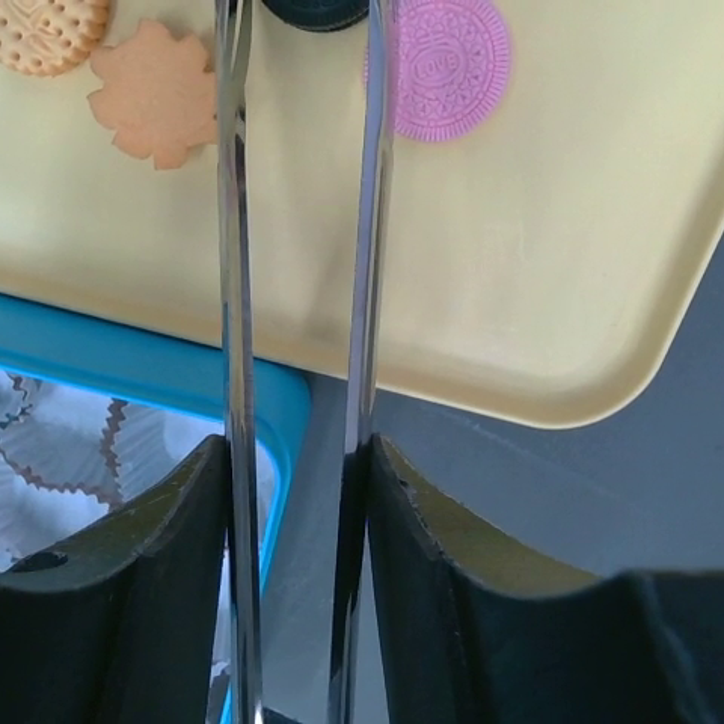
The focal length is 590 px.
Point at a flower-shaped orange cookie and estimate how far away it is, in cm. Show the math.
Pixel: (154, 98)
Endpoints: (125, 42), (191, 148)
Apparent size = √((191 - 125)² + (148 - 42)²) = 125 px
True size ≈ 3.7 cm
Distance from the camera = focal length × true size / apparent size = 590 × 3.7 / 125 = 17.5 cm
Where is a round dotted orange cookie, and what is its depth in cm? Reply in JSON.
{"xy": [44, 38], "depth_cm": 18.8}
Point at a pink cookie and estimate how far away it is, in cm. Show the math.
Pixel: (456, 49)
Endpoints: (399, 70), (509, 71)
Apparent size = √((509 - 399)² + (71 - 70)²) = 110 px
True size ≈ 3.4 cm
Distance from the camera = focal length × true size / apparent size = 590 × 3.4 / 110 = 18.2 cm
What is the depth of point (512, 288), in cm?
20.8
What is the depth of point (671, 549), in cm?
23.8
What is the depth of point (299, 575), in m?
0.264
